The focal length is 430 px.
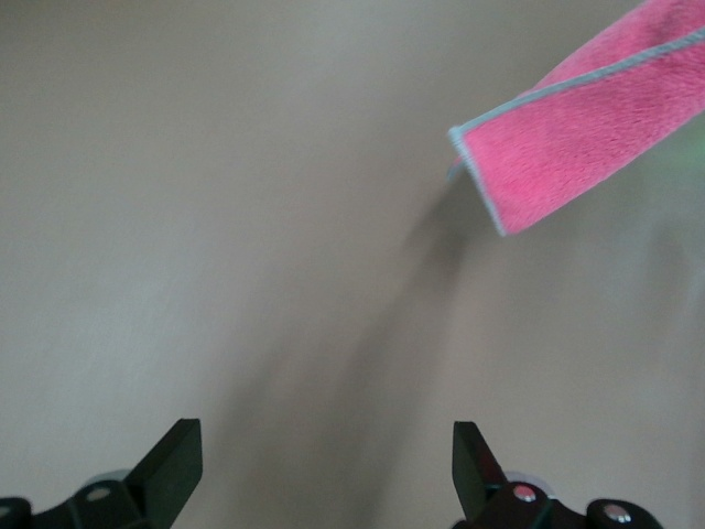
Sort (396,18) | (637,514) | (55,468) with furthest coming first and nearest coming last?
(396,18) → (55,468) → (637,514)

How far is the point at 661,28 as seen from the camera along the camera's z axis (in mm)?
257

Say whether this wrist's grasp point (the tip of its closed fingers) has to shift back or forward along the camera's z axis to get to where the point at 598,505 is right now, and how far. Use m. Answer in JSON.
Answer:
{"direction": "back", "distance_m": 0.065}

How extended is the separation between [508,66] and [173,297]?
0.469 meters

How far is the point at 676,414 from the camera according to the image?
501 millimetres

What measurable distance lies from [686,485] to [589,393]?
0.538 feet

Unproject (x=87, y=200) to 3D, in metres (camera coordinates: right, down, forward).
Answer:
(-0.211, -0.054, 0.333)

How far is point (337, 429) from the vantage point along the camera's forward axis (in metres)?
0.363

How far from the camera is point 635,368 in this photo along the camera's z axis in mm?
494

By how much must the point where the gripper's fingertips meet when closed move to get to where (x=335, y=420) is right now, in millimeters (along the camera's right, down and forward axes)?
(-7, 67, 200)

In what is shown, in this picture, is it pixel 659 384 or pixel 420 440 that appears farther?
pixel 659 384

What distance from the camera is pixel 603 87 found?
266mm

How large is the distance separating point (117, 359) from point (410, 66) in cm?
40.8

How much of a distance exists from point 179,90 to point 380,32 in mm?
230

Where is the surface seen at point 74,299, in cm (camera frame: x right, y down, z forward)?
(-21.1, 2.2, 31.7)

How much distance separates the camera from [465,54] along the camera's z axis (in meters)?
0.504

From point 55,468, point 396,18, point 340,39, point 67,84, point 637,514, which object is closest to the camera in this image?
point 637,514

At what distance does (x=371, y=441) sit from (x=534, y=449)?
0.580 feet

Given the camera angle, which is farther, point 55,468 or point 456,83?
point 456,83

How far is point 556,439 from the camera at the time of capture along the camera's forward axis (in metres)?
0.437

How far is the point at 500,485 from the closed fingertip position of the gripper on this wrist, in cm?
7.2

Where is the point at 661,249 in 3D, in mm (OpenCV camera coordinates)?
(398, -26, 552)

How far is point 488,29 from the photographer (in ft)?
1.724

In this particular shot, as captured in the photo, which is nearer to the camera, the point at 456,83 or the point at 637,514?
the point at 637,514

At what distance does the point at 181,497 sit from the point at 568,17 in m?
0.705

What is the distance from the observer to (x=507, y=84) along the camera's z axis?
0.517m

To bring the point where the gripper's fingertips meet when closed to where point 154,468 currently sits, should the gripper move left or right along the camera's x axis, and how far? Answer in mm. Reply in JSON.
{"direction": "left", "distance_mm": 45}
